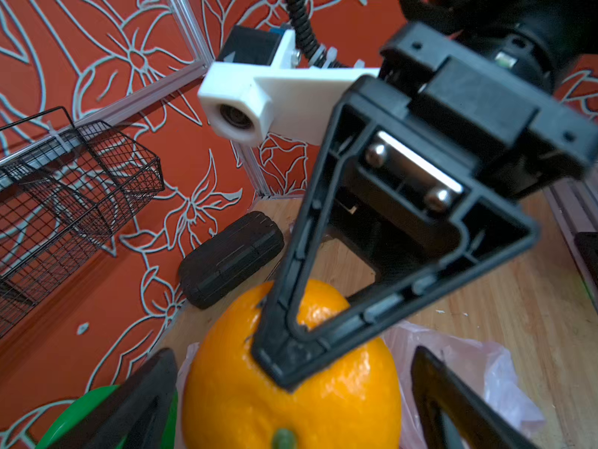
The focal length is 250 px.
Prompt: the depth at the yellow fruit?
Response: 7.3cm

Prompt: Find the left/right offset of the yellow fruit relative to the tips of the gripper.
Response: right 1.5cm

